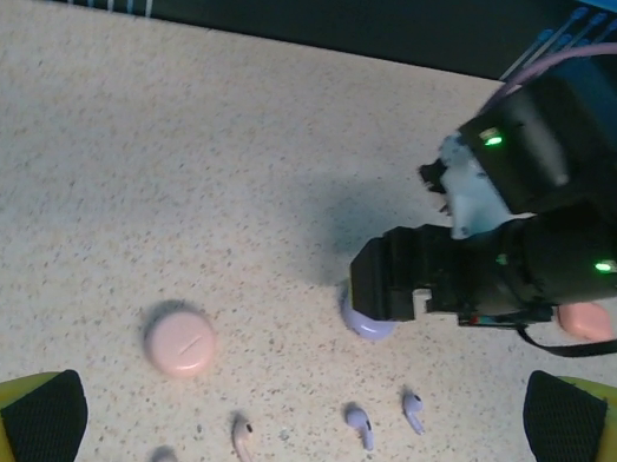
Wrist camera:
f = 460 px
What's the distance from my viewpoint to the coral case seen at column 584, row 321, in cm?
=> 49.4
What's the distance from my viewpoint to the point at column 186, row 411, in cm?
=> 32.6
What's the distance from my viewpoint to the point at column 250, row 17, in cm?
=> 50.7
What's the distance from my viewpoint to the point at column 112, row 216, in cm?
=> 36.8
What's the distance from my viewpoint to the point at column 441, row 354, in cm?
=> 43.1
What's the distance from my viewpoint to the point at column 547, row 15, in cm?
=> 58.8
